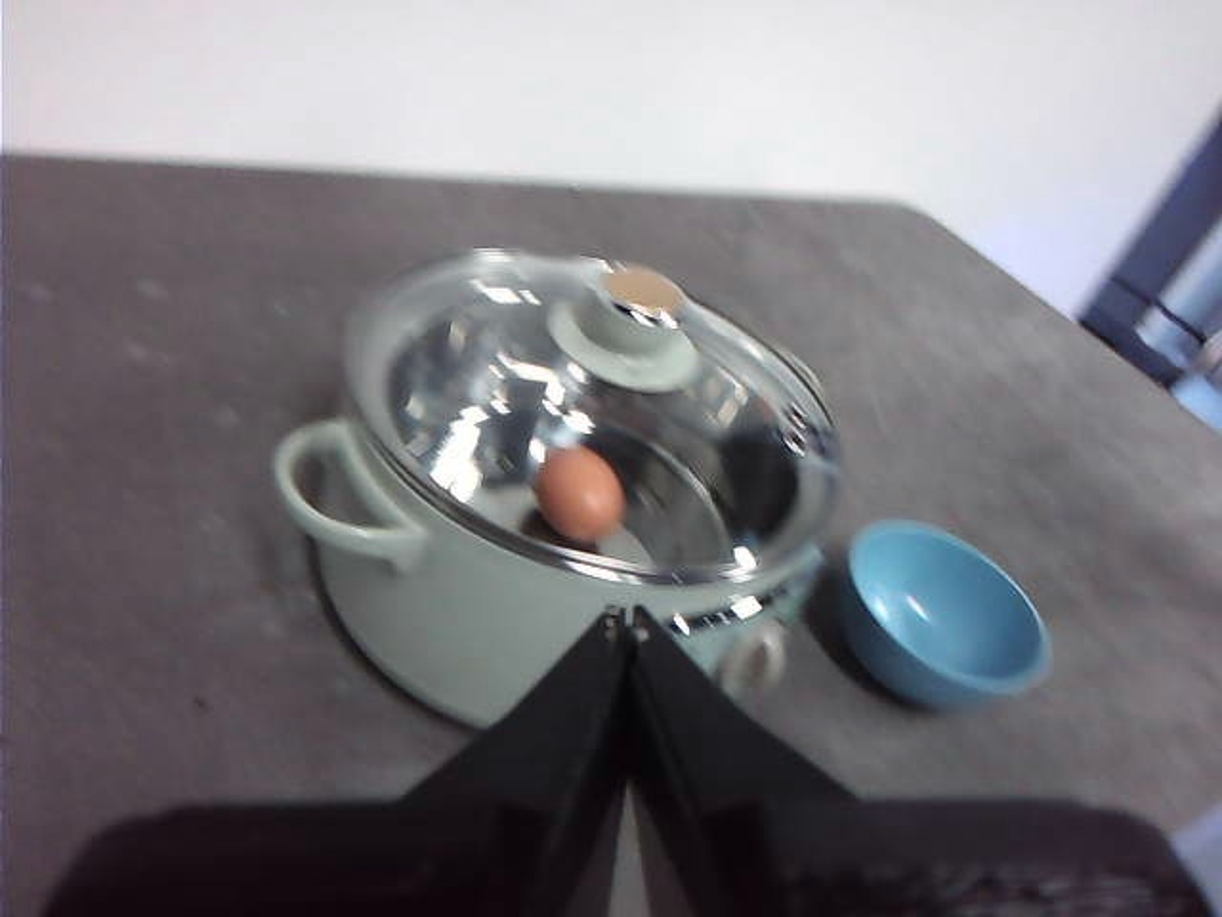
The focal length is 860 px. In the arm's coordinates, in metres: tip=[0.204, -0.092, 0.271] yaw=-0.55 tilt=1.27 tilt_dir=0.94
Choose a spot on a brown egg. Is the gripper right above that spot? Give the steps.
Brown egg: at (577, 491)
Spot straight below the gripper: below the picture
Offset right in the picture ≈ 0.024 m
Offset up in the picture ≈ 0.244 m
Picture right, in the arm's axes = (cos(yaw), sin(yaw)) = (cos(-0.55), sin(-0.55)) = (0.853, -0.523)
Picture up, in the arm's axes = (-sin(yaw), cos(yaw)) = (0.523, 0.853)
Move = offset right · picture right + offset up · picture up = 0.024 · (0.853, -0.523) + 0.244 · (0.523, 0.853) = (0.148, 0.196) m
New position = tip + move = (0.204, -0.092) + (0.148, 0.196) = (0.352, 0.104) m
Distance to move = √(0.148² + 0.196²) = 0.246 m
Lined up (within 0.02 m)? 0.246 ≥ 0.02, so no
